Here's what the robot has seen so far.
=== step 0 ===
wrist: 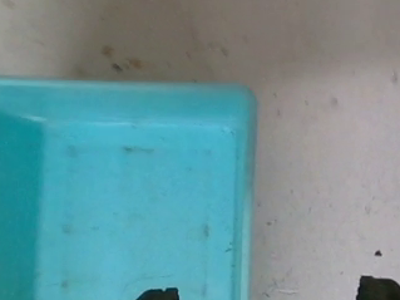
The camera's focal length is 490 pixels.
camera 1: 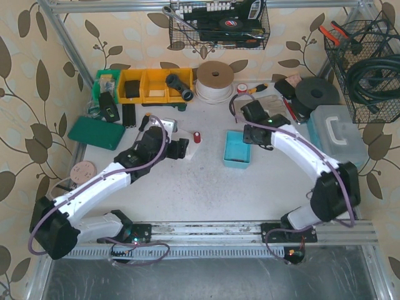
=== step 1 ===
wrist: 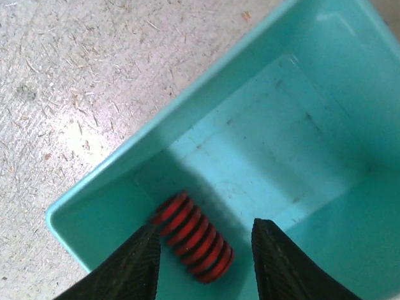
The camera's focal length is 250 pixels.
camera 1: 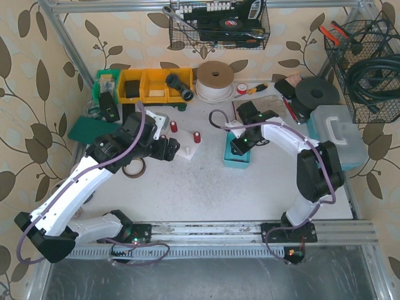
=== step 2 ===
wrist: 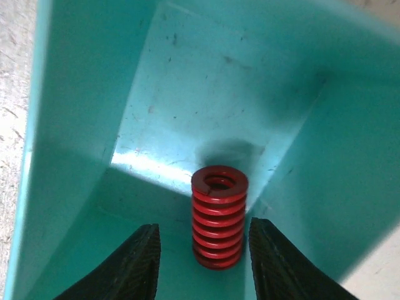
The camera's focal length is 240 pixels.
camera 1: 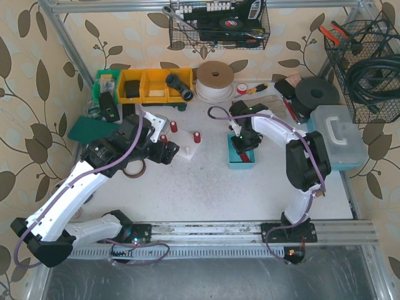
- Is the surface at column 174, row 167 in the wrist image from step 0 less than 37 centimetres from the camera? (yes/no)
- Yes.
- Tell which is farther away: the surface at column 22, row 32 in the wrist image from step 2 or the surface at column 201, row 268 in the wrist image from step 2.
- The surface at column 201, row 268 in the wrist image from step 2.
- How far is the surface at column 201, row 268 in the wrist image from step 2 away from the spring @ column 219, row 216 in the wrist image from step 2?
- 4.5 centimetres.
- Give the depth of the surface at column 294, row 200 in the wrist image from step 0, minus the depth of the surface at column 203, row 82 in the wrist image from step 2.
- 10.4 centimetres.
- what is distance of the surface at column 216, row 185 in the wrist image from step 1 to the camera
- 16.1 centimetres.
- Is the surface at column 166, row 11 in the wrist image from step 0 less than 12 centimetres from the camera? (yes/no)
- No.
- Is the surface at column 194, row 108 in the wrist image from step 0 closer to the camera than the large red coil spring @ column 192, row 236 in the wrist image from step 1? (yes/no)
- No.
